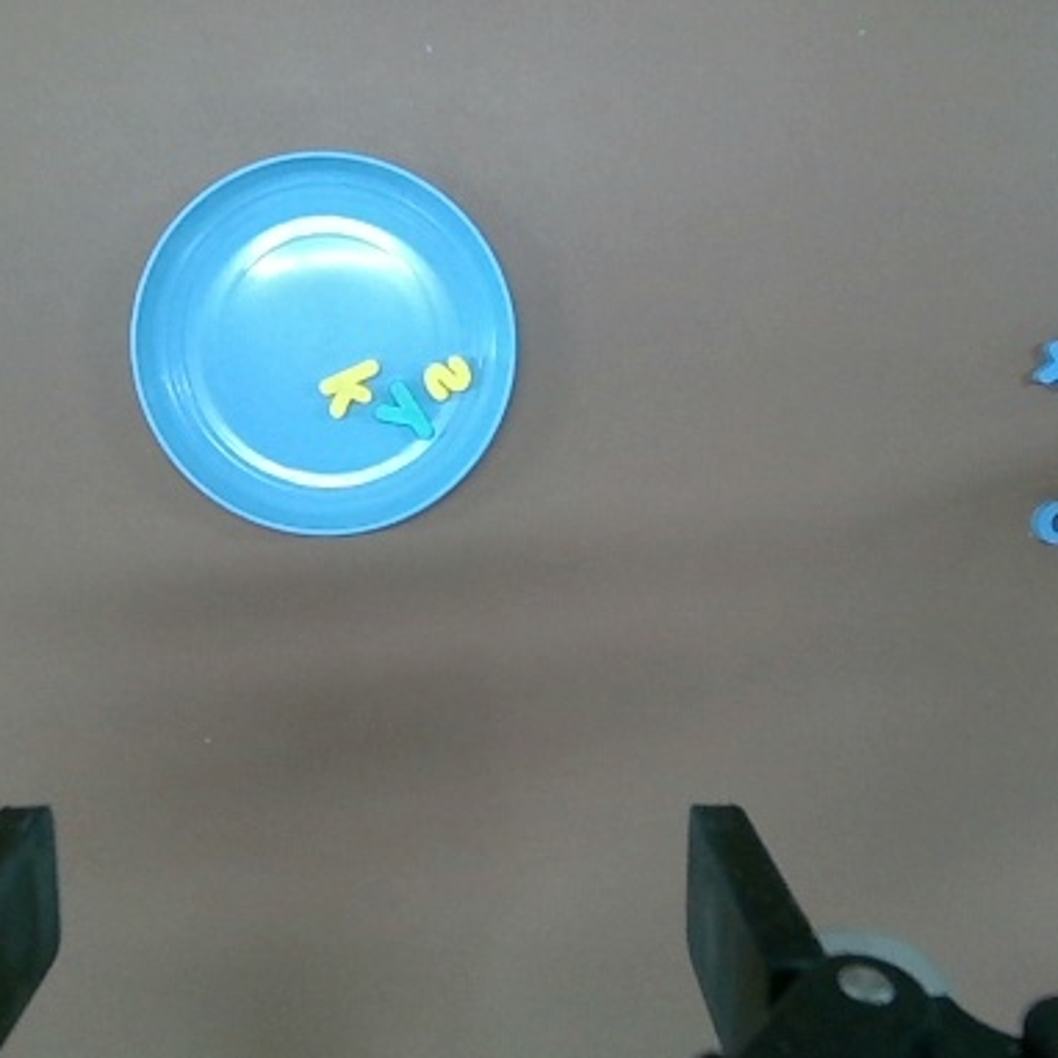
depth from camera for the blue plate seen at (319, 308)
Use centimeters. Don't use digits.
Fifty-seven centimetres
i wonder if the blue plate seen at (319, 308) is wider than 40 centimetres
Nope
